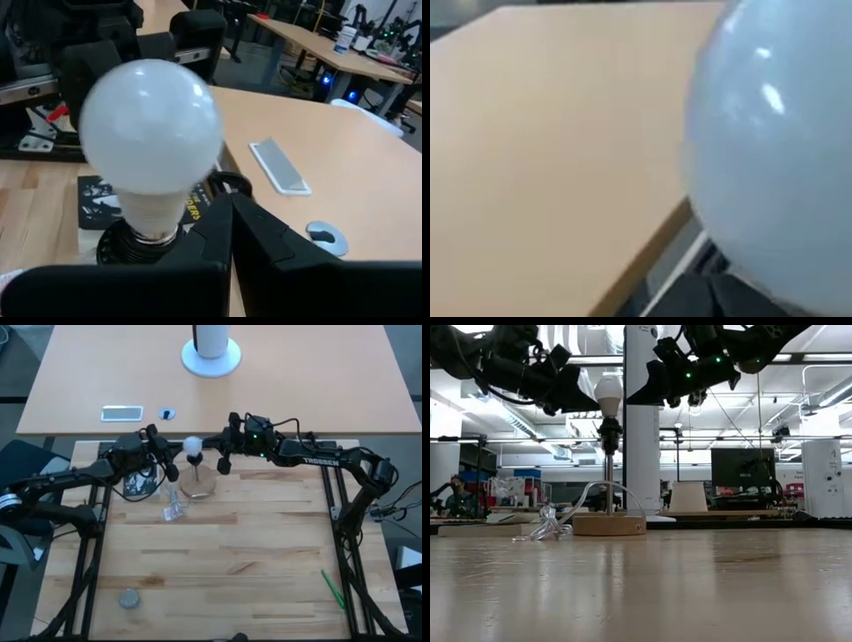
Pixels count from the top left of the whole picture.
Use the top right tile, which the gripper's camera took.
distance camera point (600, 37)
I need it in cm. That's 111.1 cm.
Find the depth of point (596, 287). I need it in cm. Approximately 51.7 cm.
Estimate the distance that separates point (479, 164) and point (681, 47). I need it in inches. About 15.0 in, straight-line.
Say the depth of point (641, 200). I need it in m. It's 0.624 m away.
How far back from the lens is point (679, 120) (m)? 0.767 m, roughly.
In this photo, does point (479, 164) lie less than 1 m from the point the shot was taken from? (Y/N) Y
